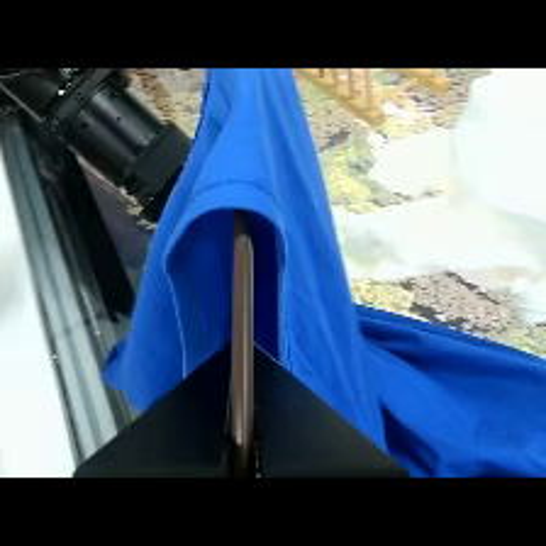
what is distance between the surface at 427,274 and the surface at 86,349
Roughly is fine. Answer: 35 cm
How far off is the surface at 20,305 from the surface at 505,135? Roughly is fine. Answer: 55 cm
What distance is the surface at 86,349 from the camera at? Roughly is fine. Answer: 57 cm
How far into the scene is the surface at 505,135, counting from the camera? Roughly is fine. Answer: 58 cm
